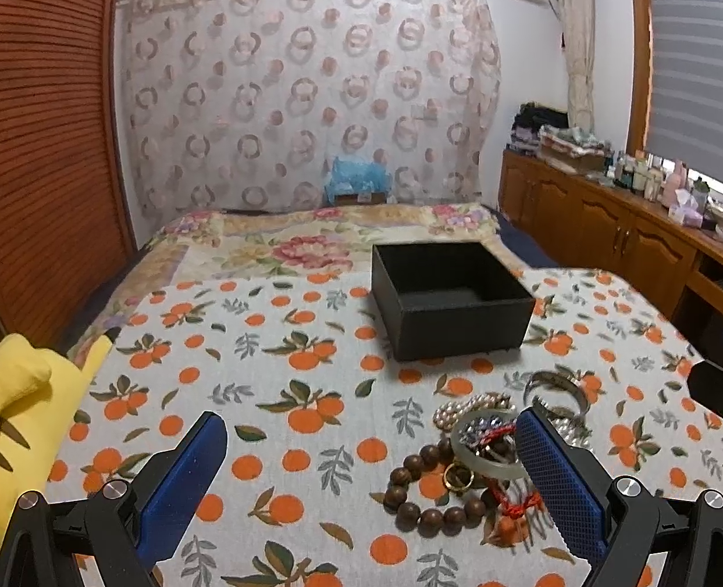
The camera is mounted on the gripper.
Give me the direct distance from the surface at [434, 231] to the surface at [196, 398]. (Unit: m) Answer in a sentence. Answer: It comes to 1.24 m.
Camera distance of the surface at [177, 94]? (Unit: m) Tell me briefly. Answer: Estimated at 1.66 m.
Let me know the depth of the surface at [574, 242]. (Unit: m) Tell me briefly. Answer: Looks like 1.58 m.
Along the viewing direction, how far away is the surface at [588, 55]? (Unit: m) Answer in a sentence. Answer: The camera is 1.49 m from the surface at [588, 55].
